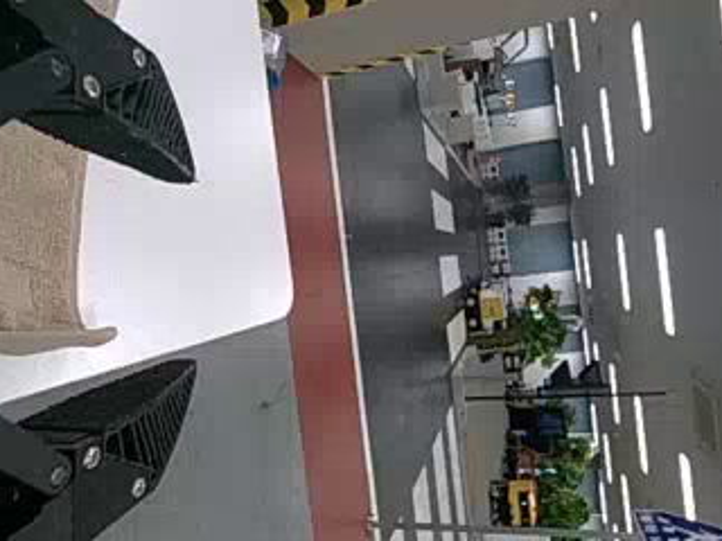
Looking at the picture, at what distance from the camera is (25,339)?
0.267m

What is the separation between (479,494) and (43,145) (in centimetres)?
771.6

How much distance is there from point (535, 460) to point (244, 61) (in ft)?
34.523

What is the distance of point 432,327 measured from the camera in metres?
5.669

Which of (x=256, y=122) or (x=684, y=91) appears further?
(x=684, y=91)

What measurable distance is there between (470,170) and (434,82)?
11.550ft

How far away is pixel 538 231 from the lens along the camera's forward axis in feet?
32.843

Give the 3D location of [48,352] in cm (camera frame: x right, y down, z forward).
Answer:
(-18.9, 5.0, 30.0)

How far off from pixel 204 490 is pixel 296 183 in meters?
1.561

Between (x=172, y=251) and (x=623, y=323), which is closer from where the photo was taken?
(x=172, y=251)

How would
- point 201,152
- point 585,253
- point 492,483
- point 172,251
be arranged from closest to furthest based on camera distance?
point 172,251 → point 201,152 → point 492,483 → point 585,253

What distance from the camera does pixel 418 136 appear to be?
6.220 metres

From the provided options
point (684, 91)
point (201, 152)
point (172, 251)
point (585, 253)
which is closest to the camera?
point (172, 251)

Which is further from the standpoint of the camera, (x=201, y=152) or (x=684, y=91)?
(x=684, y=91)

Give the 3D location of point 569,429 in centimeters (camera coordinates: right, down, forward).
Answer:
(425.4, 324.1, 982.2)

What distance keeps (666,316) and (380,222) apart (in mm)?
4008

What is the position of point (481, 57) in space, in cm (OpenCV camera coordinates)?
(224.5, -395.9, 897.6)

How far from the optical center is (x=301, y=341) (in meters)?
2.446

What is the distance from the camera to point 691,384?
522.3cm

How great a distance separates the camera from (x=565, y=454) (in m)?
9.636

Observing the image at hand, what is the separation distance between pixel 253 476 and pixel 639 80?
6194mm

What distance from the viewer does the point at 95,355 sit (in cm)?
33.5

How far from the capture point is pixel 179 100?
0.449 metres
